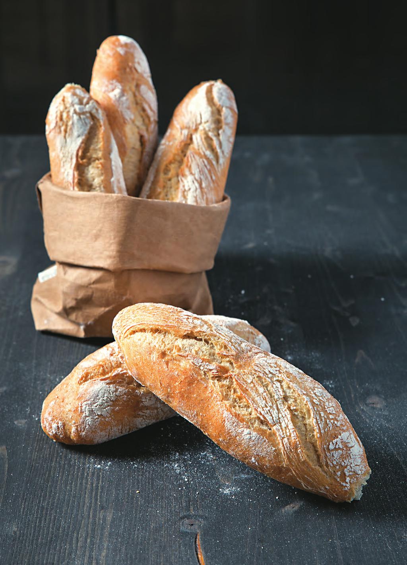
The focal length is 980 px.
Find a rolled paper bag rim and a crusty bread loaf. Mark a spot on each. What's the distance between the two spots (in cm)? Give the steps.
Rolled paper bag rim: at (129, 230), depth ~ 91.3 cm
Crusty bread loaf: at (244, 400), depth ~ 77.0 cm
Gap in the image plane ~ 17.3 cm
Depth gap = 91.3 - 77.0 = 14.3 cm
Total distance = sqrt(gap in the image plane**2 + depth gap**2) = sqrt(17.3**2 + 14.3**2) = 22.4 cm
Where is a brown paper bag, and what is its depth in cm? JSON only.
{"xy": [121, 257], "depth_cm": 91.6}
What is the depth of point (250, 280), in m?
1.081
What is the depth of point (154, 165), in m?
0.990
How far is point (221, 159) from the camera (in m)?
0.961
